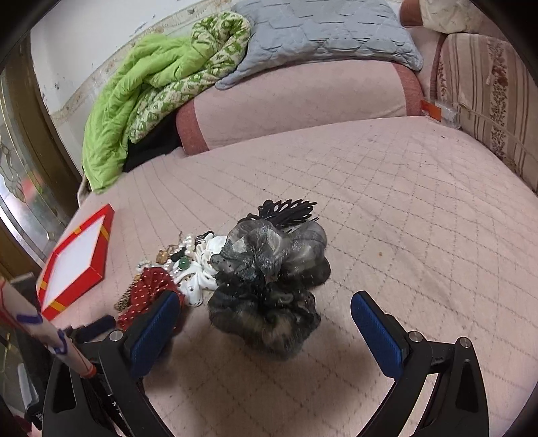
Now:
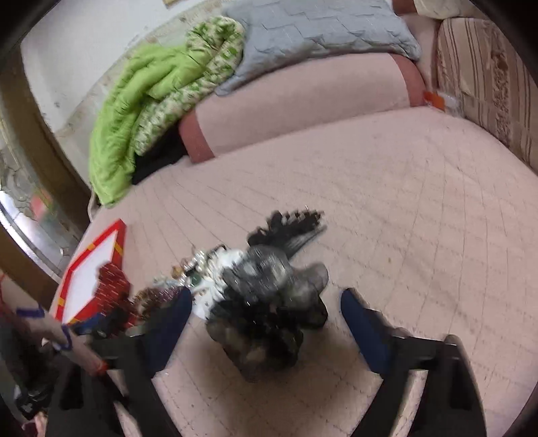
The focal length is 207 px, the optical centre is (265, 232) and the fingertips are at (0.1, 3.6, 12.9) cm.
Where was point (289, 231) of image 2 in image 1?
[280, 222]
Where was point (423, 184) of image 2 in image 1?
[416, 186]
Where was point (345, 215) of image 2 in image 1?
[337, 209]
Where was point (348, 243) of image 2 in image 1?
[339, 236]
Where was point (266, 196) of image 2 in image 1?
[258, 188]
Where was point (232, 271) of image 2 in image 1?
[221, 255]
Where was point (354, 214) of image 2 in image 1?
[345, 209]
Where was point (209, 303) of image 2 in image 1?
[194, 288]
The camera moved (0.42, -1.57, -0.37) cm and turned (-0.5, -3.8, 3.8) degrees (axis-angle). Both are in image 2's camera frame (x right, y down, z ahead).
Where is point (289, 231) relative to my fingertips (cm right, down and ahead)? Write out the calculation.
Match in image 1: (280, 222)
Lens distortion: too large to triangulate
Estimated depth ≈ 21.8 cm
Right of the camera = (x - centre x) * depth / focal length = (289 - 265) * 21.8 / 207 = 2.5 cm
Down from the camera = (y - centre y) * depth / focal length = (231 - 232) * 21.8 / 207 = -0.1 cm
From the fingertips = (right, down, depth) - fingertips = (2.5, -0.1, 21.8) - (0.1, 3.6, 12.9) = (2.4, -3.7, 8.9) cm
Between the fingers? no
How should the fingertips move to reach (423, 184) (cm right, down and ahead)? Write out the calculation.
Match in image 1: (416, 186)
Lens distortion: too large to triangulate
Estimated depth ≈ 22.4 cm
Right of the camera ≈ 22.4 cm
Down from the camera ≈ -6.8 cm
From the fingertips = (right, down, depth) - fingertips = (22.4, -6.8, 22.4) - (0.1, 3.6, 12.9) = (22.3, -10.4, 9.5) cm
Between the fingers? no
